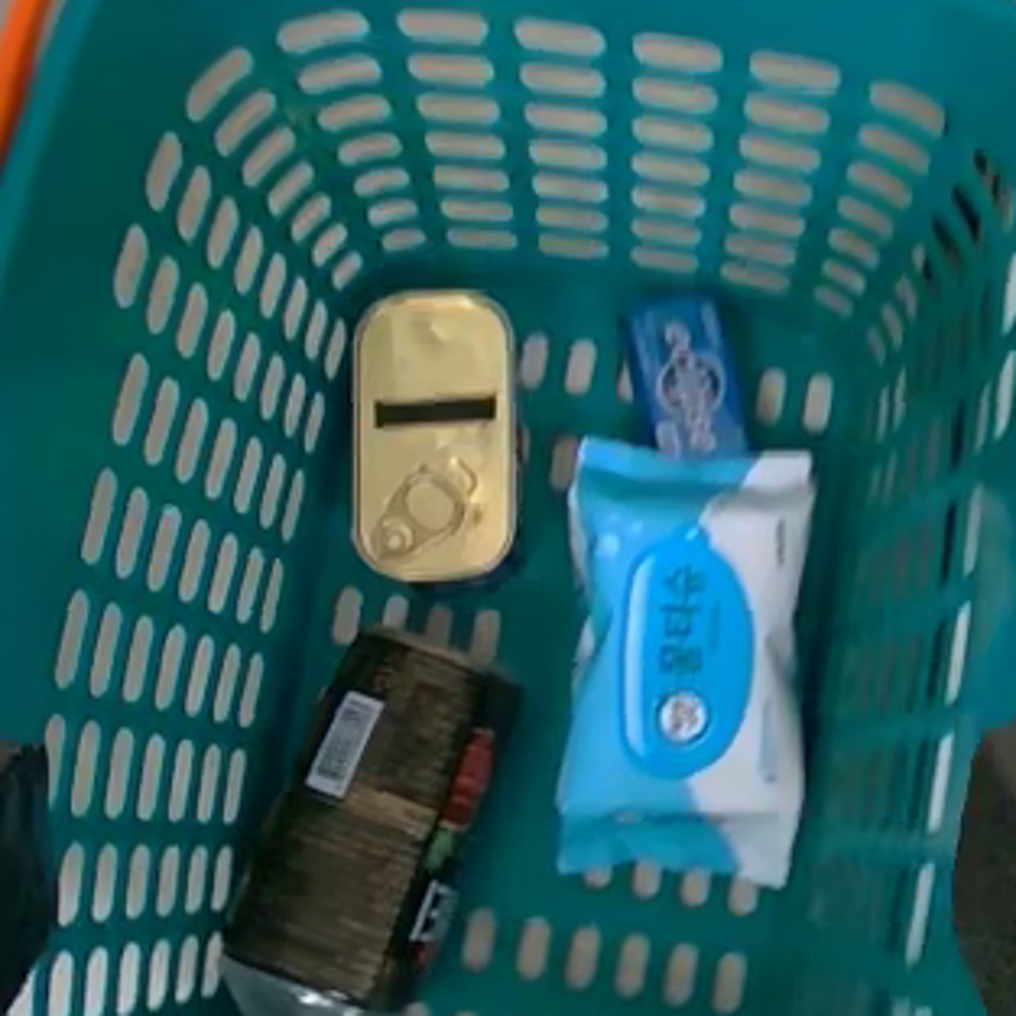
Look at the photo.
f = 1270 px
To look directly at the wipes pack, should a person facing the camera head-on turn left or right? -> left
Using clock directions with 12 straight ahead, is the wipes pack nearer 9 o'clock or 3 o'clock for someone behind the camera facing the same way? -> 3 o'clock
